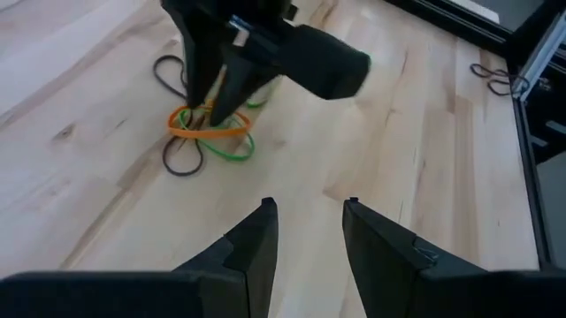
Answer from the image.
Say the depth of the surface at (214, 21).

It's 20.8 cm away.

distance camera the surface at (153, 197)

It's roughly 22.4 cm from the lens.

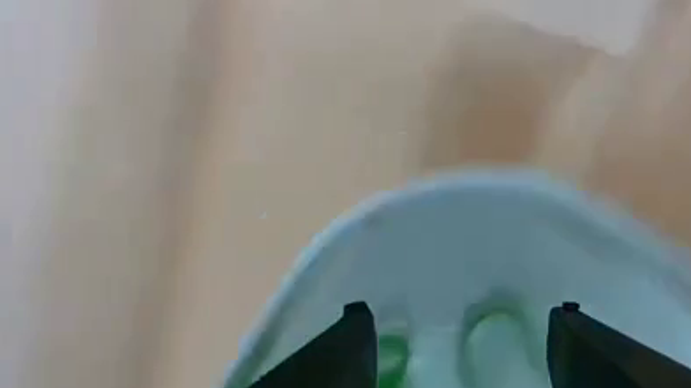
Say the depth of the surface at (661, 217).

It's 13.7 cm away.

distance camera the surface at (393, 258)

It's roughly 14.5 cm from the lens.

